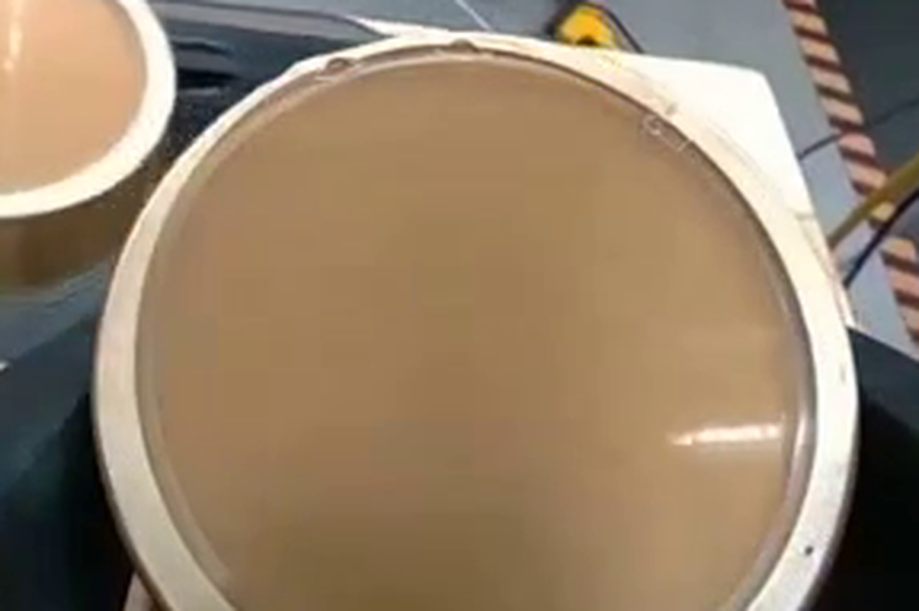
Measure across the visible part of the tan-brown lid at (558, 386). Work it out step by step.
Physical size ≈ 5.6 cm
Endpoints: (97, 411), (842, 371)
Size in pixels = sqrt((842 - 97)^2 + (411 - 371)^2) = 746 px
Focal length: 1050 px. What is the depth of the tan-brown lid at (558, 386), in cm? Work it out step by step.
Distance from the camera = focal length * physical size / size in pixels = 1050 * 5.6 / 746 = 7.9 cm
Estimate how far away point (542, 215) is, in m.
0.087
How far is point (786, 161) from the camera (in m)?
0.403
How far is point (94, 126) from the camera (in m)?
0.171
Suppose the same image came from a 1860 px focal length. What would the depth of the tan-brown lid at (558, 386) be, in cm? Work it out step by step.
Distance from the camera = focal length * physical size / size in pixels = 1860 * 5.6 / 746 = 14.0 cm
